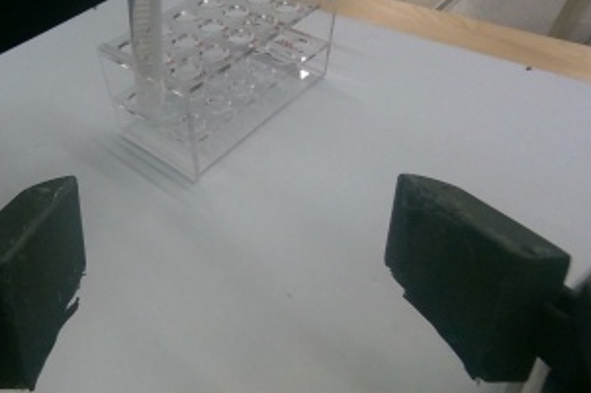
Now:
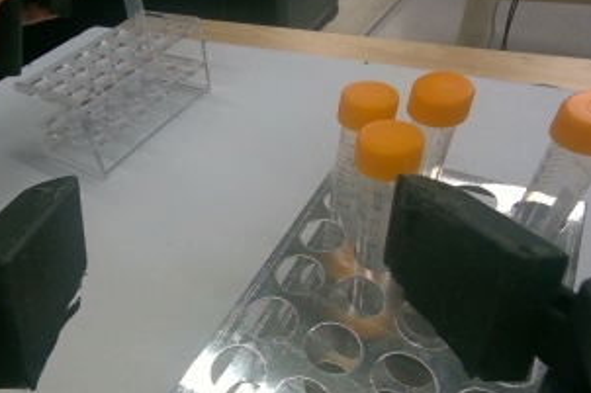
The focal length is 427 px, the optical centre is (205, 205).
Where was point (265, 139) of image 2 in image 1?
[403, 158]
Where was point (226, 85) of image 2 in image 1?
[344, 72]
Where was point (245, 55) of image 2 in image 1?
[365, 35]
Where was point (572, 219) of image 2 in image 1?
out of view
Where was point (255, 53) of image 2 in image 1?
[377, 34]
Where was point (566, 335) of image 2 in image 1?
on the gripper
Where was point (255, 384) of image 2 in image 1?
out of view
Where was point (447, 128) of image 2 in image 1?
out of view
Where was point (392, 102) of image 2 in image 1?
out of view
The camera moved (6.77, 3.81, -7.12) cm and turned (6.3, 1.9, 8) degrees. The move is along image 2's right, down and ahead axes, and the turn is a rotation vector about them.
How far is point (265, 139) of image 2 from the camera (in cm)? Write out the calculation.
In image 1: (403, 158)
Lens distortion: small
Without the rotation = (403, 158) rotated by (-6.3, -1.9, -8) degrees = (379, 180)
Parallax in x = 379 − 265 = 114 px
Pixels from centre = 379 − 205 = 174 px
Depth = (focal length × move right − pixels from centre × move ahead) ÷ parallax = (427 × 6.77 − 174 × (-7.12)) ÷ 114 = (2890.79 − (-1238.88)) ÷ 114 = 4129.67 ÷ 114 = 36.2 cm
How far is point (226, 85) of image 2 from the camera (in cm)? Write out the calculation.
In image 1: (344, 72)
Lens distortion: small
Without the rotation = (344, 72) rotated by (-6.3, -1.9, -8) degrees = (309, 107)
Parallax in x = 309 − 226 = 83 px
Pixels from centre = 309 − 205 = 104 px
Depth = (focal length × move right − pixels from centre × move ahead) ÷ parallax = (427 × 6.77 − 104 × (-7.12)) ÷ 83 = (2890.79 − (-740.48)) ÷ 83 = 3631.27 ÷ 83 = 43.8 cm
